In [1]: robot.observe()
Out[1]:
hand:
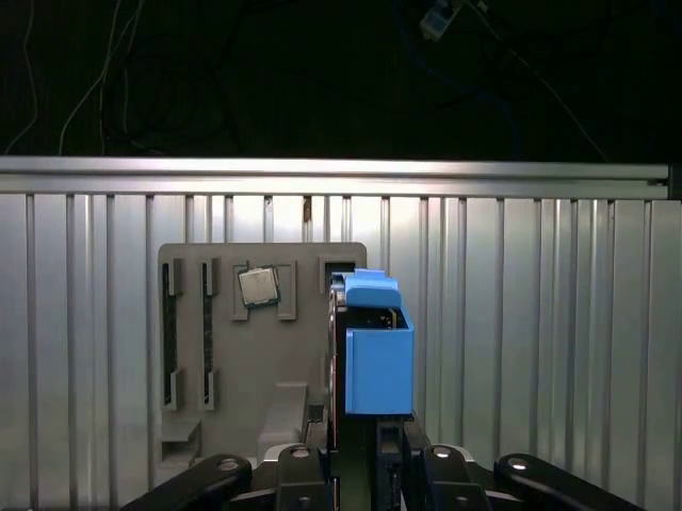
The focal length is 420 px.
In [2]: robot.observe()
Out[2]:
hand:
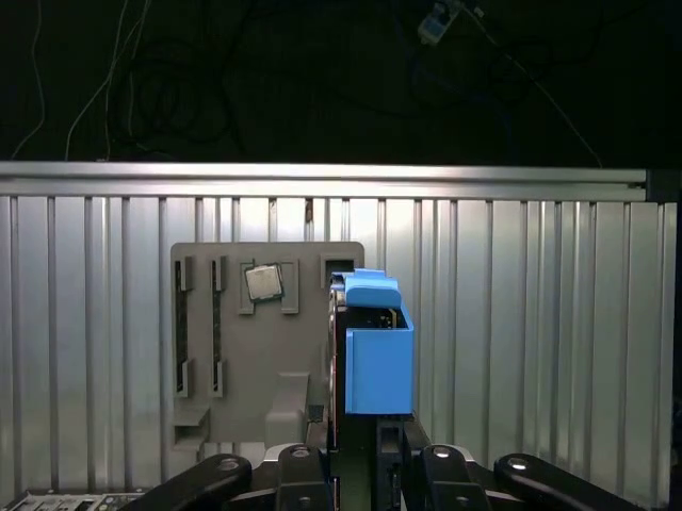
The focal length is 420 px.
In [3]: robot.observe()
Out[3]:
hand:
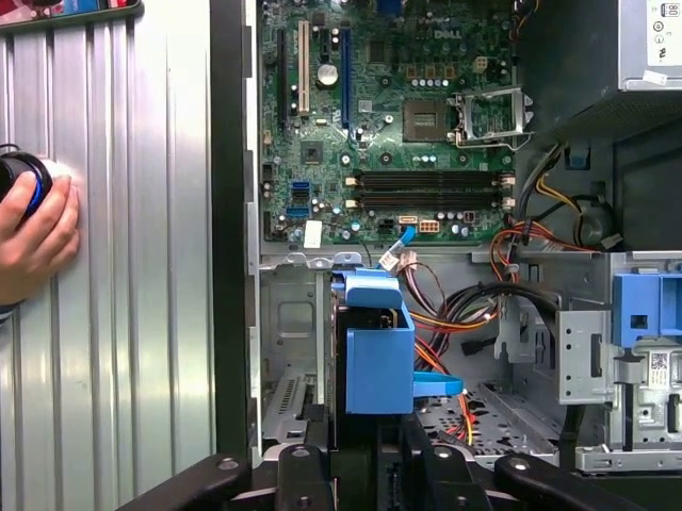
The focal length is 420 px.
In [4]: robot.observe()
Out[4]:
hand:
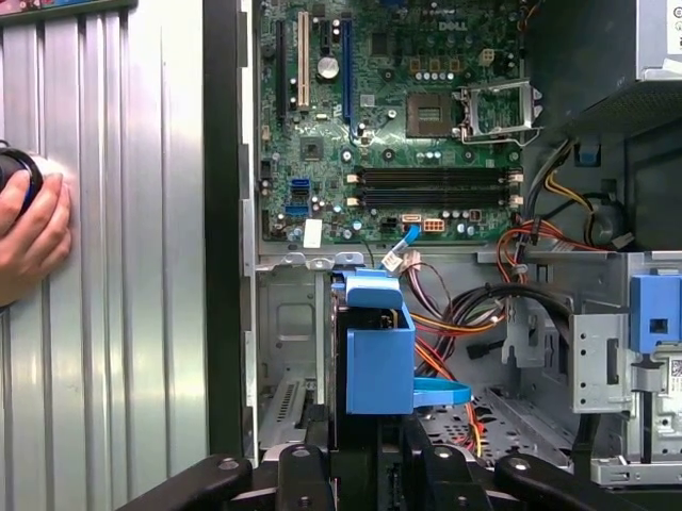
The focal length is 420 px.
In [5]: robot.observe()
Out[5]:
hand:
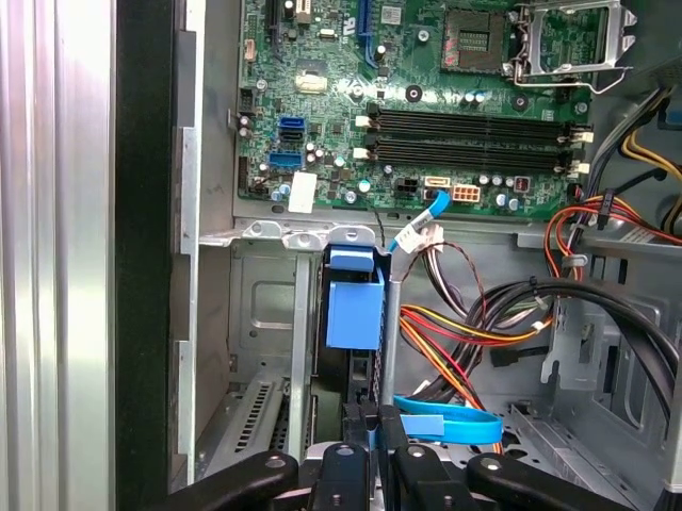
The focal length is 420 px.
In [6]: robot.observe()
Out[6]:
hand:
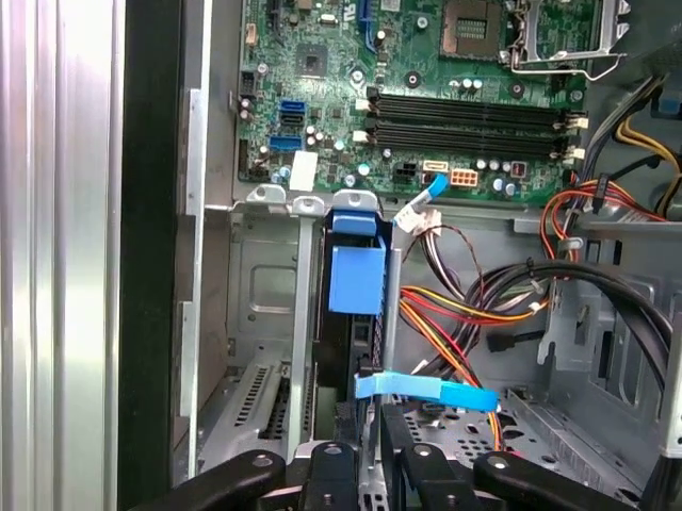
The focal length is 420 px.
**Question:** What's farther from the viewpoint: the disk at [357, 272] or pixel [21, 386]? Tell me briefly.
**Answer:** Pixel [21, 386], by depth.

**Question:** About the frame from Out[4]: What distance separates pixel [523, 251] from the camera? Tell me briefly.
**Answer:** Approximately 38.2 cm.

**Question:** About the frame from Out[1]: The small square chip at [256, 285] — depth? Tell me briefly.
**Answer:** Looks like 41.0 cm.

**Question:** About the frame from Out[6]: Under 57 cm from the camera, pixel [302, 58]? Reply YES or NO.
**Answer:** YES

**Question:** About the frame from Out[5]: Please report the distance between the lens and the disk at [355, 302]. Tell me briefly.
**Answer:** That's 16.4 cm.

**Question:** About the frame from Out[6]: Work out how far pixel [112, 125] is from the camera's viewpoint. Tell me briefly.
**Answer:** Roughly 31.2 cm from the viewpoint.

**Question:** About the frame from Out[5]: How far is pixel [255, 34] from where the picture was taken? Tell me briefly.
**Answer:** Roughly 28.4 cm.

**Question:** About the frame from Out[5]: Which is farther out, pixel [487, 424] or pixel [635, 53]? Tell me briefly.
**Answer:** It would be pixel [635, 53].

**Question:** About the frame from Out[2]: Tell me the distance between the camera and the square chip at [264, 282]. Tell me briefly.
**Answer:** Maybe 44.2 cm.

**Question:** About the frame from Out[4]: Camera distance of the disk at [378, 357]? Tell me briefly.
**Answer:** About 12.2 cm.

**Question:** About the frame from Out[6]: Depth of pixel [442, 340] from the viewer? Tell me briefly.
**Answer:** The depth is 26.5 cm.

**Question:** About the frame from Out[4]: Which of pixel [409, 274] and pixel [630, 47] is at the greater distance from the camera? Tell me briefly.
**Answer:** Pixel [409, 274] lies farther out.

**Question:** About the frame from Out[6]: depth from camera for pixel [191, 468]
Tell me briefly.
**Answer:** Around 16.2 cm.

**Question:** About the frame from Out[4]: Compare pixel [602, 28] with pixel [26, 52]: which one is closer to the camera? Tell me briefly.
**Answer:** Pixel [602, 28] is closest.

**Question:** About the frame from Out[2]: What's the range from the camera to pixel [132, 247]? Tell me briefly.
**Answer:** Somewhere near 45.7 cm.

